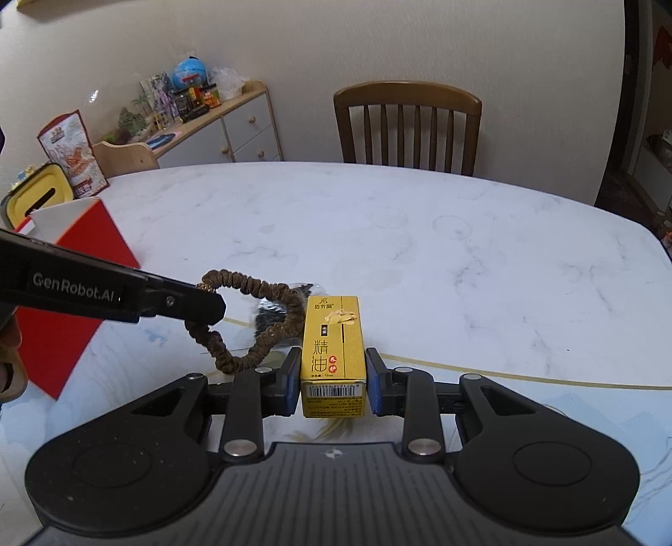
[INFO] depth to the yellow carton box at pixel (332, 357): 13 cm
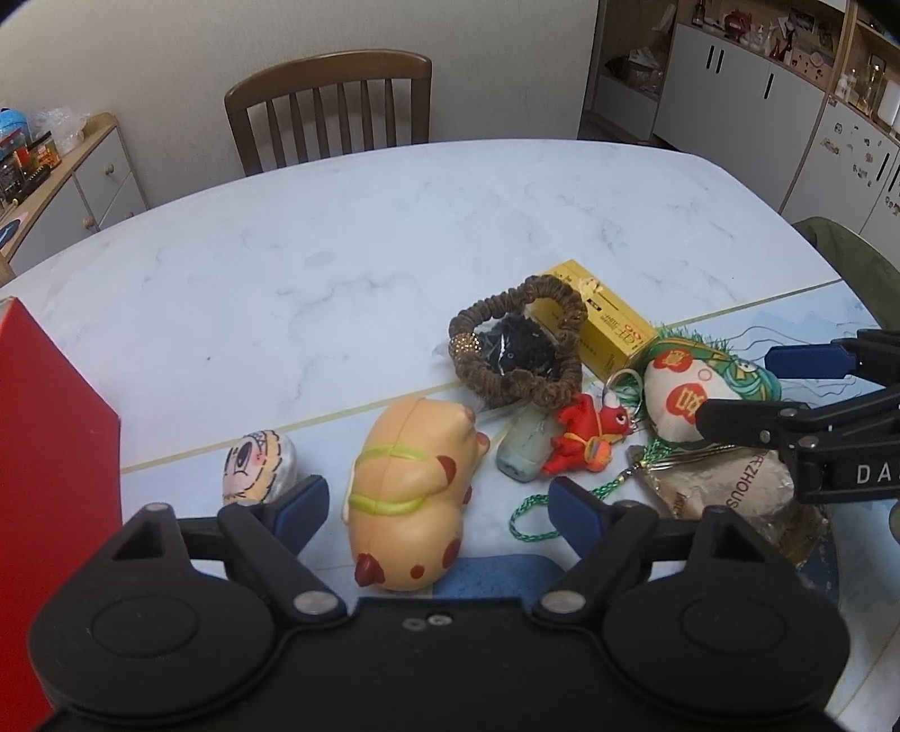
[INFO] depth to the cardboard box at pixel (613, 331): 20 cm
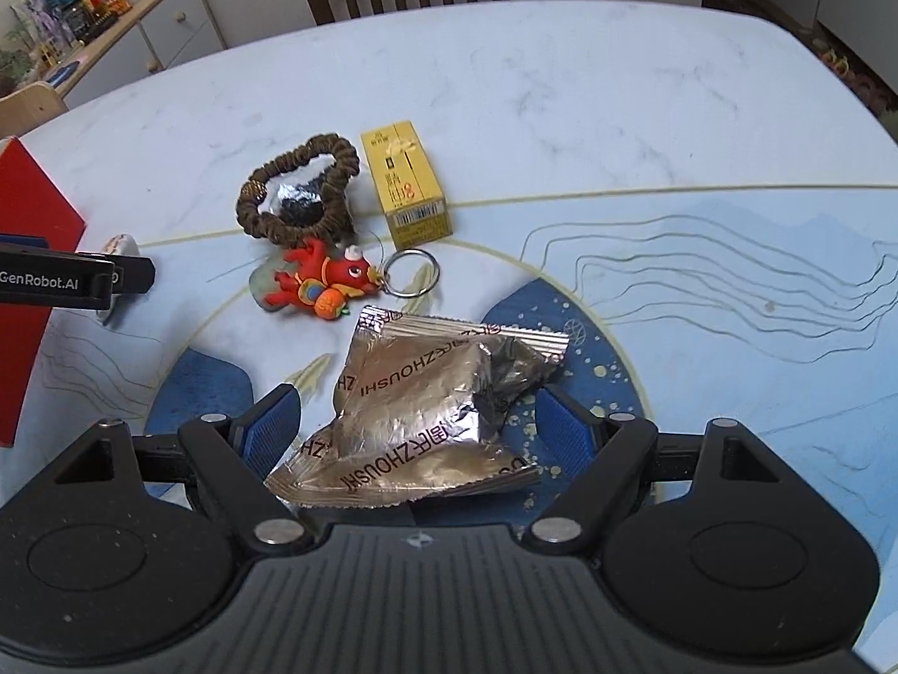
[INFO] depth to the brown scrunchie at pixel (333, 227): 24 cm
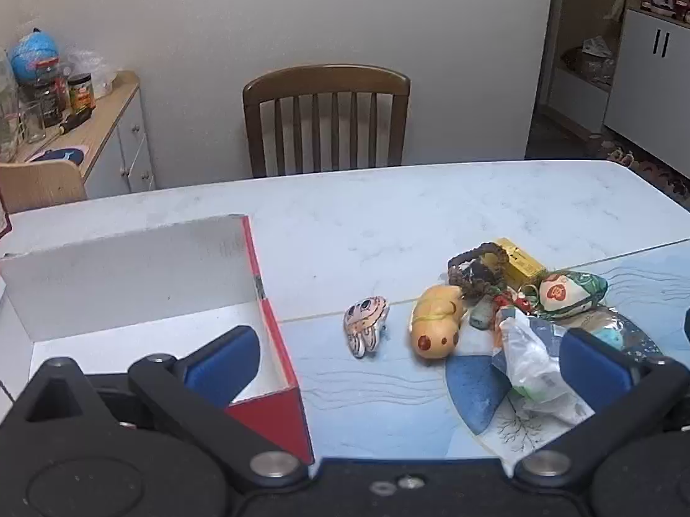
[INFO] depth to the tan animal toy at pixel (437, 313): 42 cm
